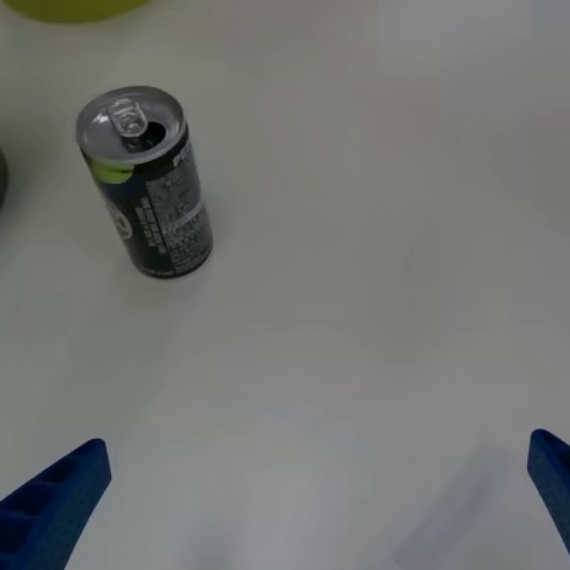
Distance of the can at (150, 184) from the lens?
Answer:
26.8 centimetres
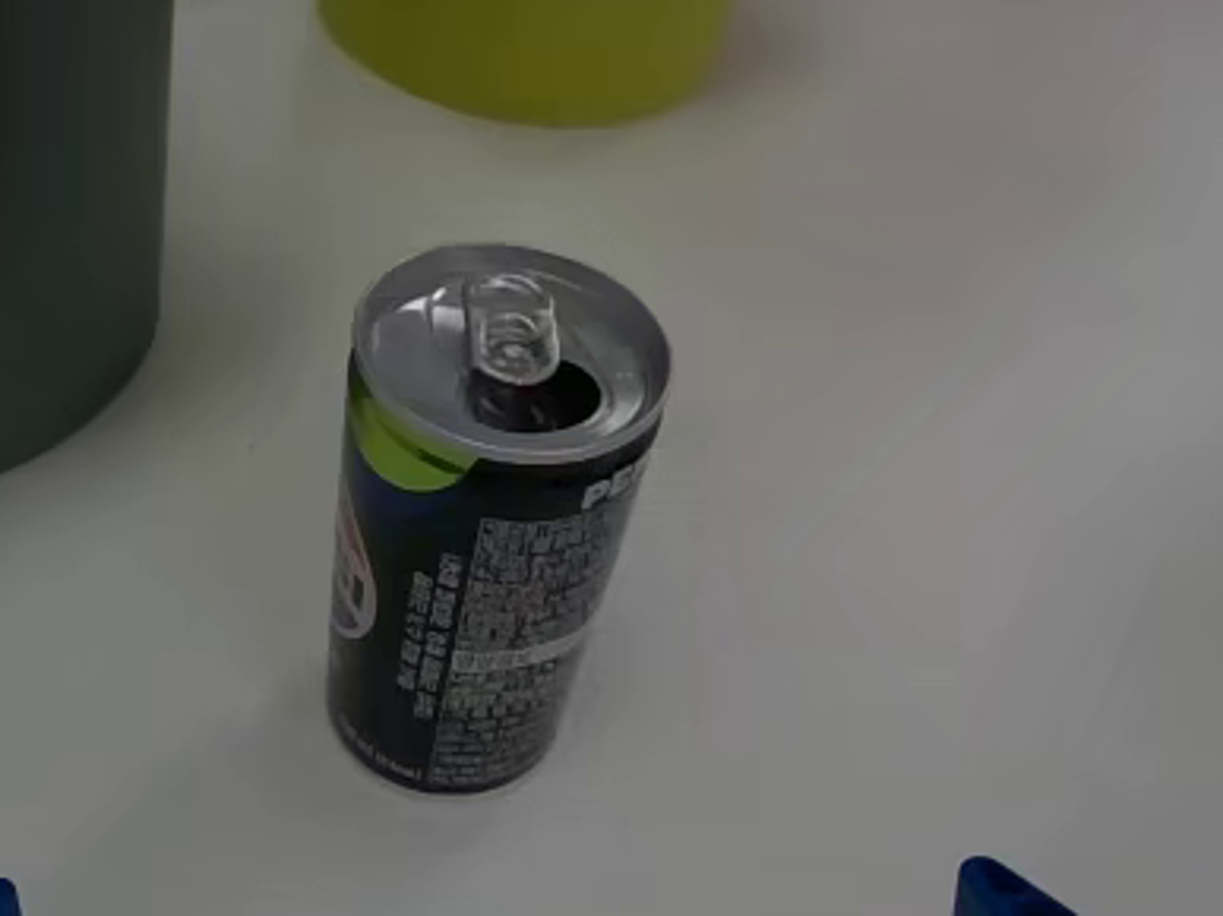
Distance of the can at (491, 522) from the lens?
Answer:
19.5 centimetres
